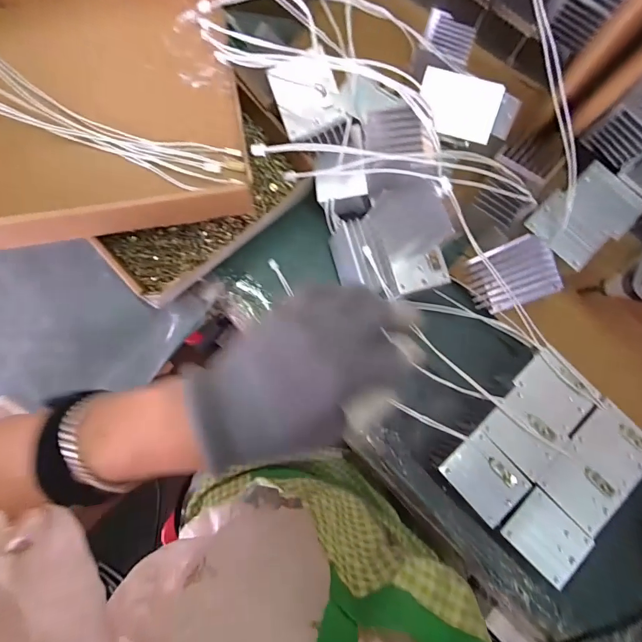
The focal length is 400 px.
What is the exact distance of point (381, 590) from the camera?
0.262m

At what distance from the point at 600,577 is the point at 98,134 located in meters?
0.664

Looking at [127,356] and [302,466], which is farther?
[302,466]

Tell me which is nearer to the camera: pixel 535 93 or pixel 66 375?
pixel 66 375

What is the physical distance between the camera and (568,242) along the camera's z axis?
405mm

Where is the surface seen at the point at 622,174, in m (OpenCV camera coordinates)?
(0.307, -0.149, 0.410)

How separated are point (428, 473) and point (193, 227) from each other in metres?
0.347

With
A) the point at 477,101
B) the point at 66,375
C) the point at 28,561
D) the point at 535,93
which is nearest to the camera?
the point at 28,561

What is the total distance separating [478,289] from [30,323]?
466mm

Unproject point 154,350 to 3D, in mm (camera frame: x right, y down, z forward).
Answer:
(-171, 30, 413)

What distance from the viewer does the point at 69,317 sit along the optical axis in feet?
1.381

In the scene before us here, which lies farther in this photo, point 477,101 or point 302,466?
point 302,466

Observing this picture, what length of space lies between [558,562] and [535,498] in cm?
5.7

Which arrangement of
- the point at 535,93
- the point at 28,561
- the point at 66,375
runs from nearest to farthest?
the point at 28,561, the point at 66,375, the point at 535,93

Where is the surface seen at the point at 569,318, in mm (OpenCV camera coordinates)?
(289, -3, 468)

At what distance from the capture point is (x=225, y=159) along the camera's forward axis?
1.265ft

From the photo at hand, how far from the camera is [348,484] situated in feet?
1.799

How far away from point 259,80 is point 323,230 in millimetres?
155

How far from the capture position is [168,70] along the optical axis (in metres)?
0.400

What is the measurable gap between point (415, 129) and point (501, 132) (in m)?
0.148

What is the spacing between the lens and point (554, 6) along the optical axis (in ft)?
1.344

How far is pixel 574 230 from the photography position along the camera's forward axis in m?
0.409

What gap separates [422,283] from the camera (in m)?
0.387
